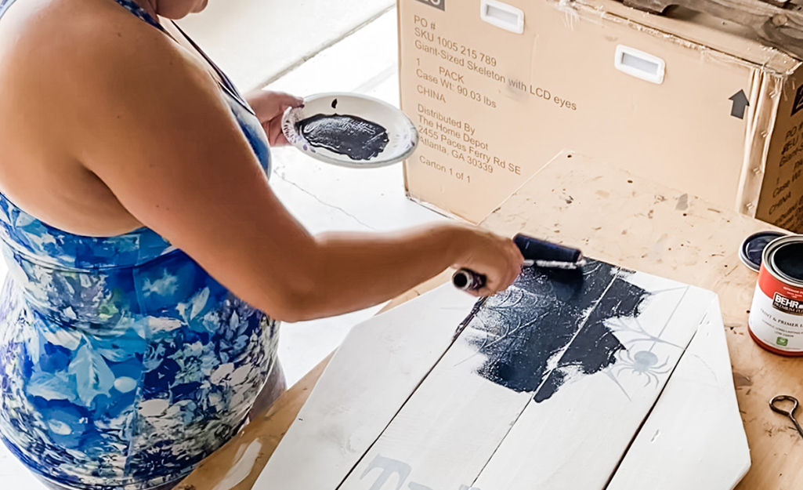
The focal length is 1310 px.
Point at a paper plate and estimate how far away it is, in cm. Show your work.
Location: (357, 109)
Opposite edges: (283, 117), (417, 136)
Size in pixels = sqrt((417 - 283)^2 + (136 - 117)^2) = 135 px
True size: about 21.5 cm
Distance from the camera = focal length * true size / size in pixels = 1310 * 21.5 / 135 = 208.6 cm
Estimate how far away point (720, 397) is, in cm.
147.1
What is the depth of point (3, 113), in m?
1.262
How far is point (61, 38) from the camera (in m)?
1.221
